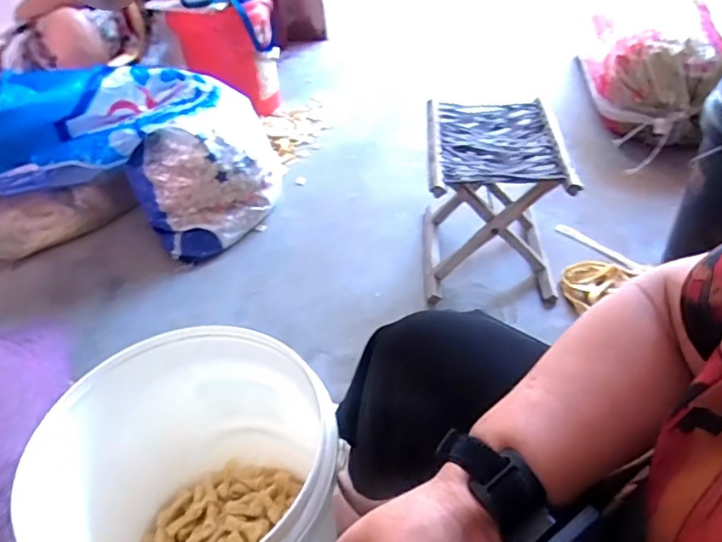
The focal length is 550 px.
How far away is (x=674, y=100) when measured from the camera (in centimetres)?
140.8

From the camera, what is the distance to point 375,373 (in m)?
0.50

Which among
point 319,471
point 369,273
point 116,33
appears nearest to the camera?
point 319,471

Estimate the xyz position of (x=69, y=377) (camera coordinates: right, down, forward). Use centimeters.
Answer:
(-50.5, 18.3, 99.3)

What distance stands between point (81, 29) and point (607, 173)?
1.43 meters

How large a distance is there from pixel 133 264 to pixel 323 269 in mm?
475

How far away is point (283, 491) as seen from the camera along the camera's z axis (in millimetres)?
814

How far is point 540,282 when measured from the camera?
1.16m

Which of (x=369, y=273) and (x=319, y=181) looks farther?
(x=319, y=181)

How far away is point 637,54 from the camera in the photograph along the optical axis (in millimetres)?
1478

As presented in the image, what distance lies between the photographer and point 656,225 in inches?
49.19

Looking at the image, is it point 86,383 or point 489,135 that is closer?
point 86,383

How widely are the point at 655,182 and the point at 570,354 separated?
1281 millimetres

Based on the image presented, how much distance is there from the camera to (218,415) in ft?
2.50

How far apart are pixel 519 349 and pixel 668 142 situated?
1.29m

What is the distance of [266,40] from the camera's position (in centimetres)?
167.0

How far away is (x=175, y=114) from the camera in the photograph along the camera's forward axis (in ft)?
4.02

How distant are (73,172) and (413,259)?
2.571 feet

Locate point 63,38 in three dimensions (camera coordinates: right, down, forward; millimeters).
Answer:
(-755, -592, 1427)

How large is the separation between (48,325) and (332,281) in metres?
0.58

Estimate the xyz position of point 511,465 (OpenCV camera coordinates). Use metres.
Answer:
(0.089, 0.115, 0.326)

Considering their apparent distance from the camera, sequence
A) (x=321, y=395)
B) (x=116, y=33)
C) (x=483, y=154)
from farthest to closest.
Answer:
1. (x=116, y=33)
2. (x=483, y=154)
3. (x=321, y=395)

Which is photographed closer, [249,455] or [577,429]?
[577,429]
